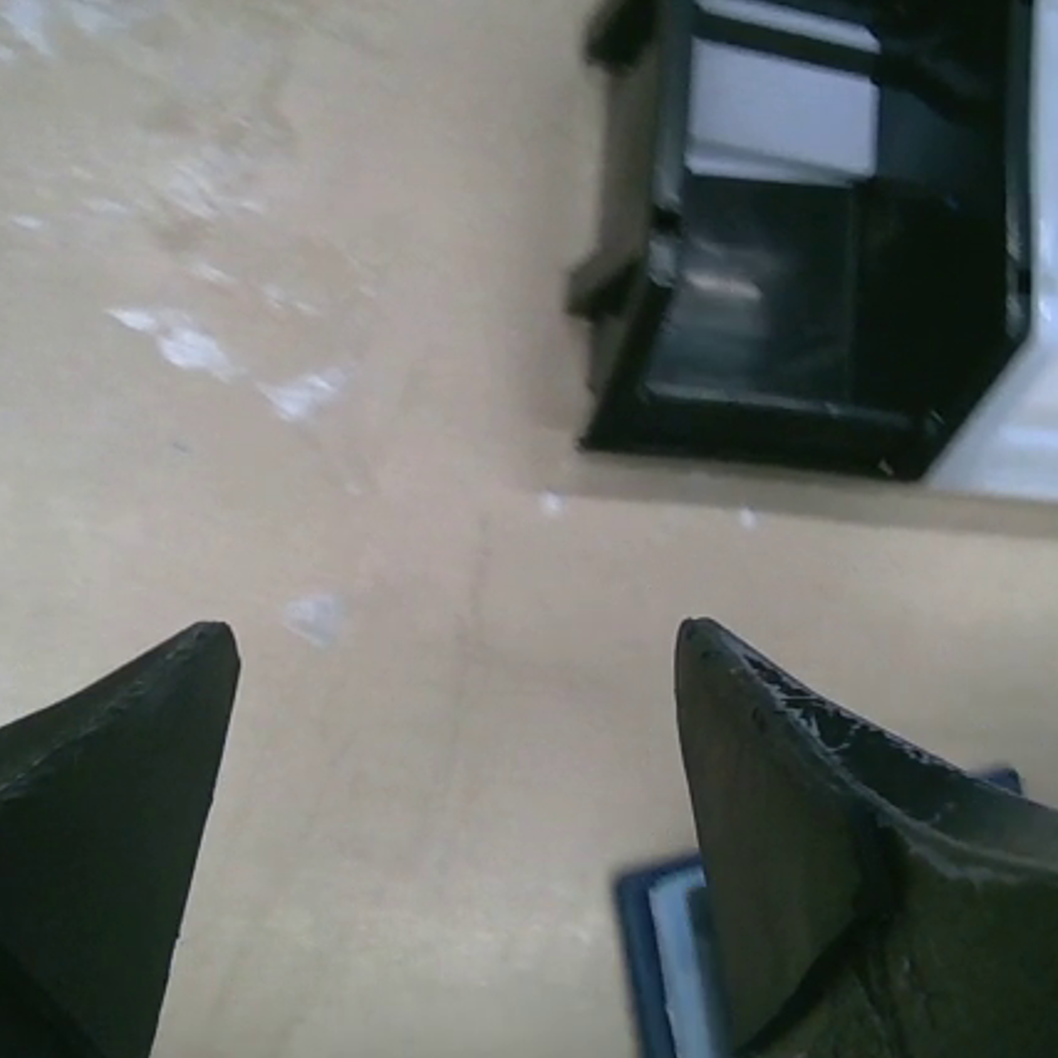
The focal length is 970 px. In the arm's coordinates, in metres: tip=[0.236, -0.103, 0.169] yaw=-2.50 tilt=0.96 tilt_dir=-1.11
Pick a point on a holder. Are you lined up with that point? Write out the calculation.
Holder: at (655, 967)
Spot straight below the gripper: (346, 609)
Gap right in the picture ≈ 0.103 m
Gap up in the picture ≈ -0.118 m
Picture right, in the arm's axes = (cos(yaw), sin(yaw)) = (cos(-2.50), sin(-2.50)) = (-0.801, -0.598)
Picture up, in the arm's axes = (-sin(yaw), cos(yaw)) = (0.598, -0.801)
Move = gap right × picture right + gap up × picture up = 0.103 × (-0.801, -0.598) + (-0.118) × (0.598, -0.801) = (-0.153, 0.033) m
Goal = tip + move = (0.236, -0.103) + (-0.153, 0.033) = (0.083, -0.070) m
Length of the move = √((-0.153)² + 0.033²) = 0.157 m
Lined up (within 0.02 m)? 0.157 ≥ 0.02, so no
